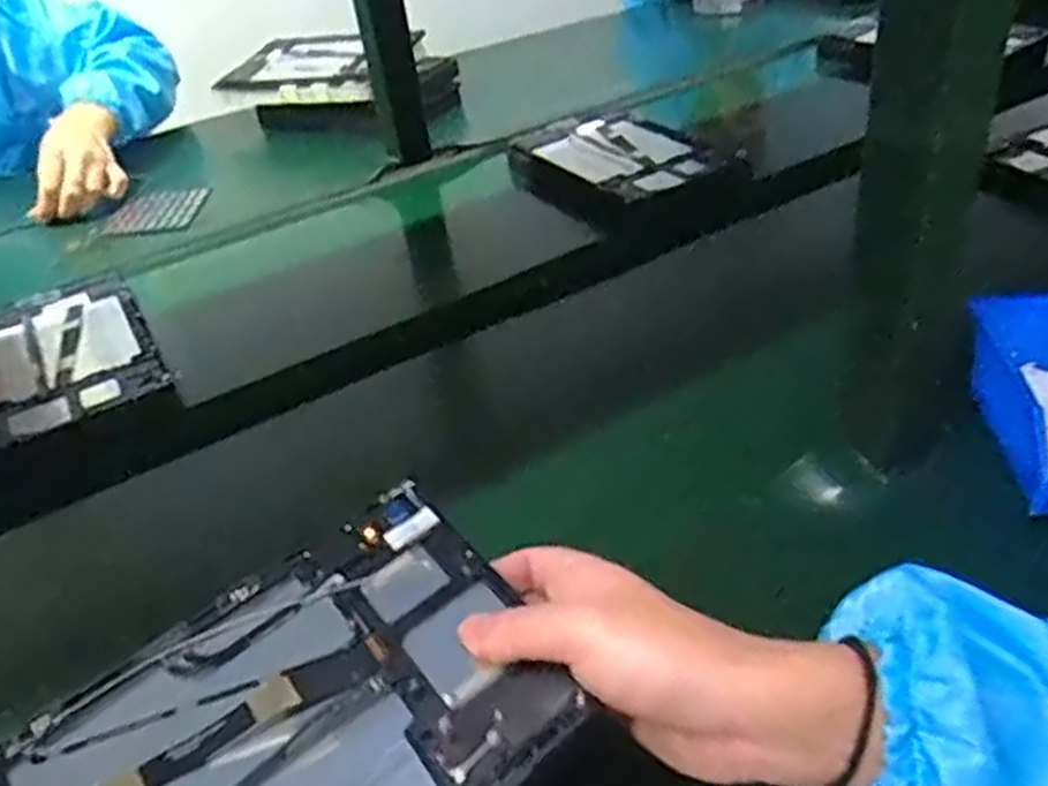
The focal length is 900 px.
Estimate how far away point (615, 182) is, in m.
0.959
